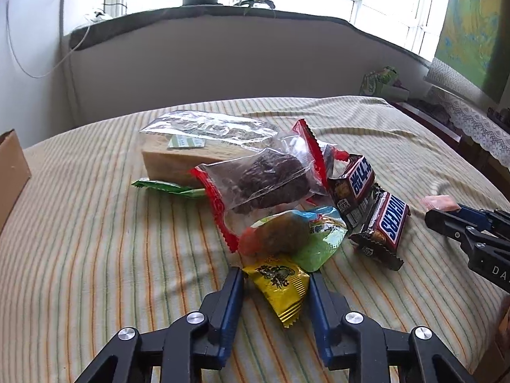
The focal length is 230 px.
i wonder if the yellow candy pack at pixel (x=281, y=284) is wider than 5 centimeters no
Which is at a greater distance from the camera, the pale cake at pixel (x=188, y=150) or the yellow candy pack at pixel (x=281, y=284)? The pale cake is the farther one.
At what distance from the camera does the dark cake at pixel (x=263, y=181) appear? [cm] I'd estimate 12.8 centimeters.
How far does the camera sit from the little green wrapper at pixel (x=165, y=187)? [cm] Roughly 14.8 centimeters from the viewpoint.
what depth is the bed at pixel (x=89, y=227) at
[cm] Somewhere near 13.0 centimeters.
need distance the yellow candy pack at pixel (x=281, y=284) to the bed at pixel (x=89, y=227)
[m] The distance is about 0.142 meters.
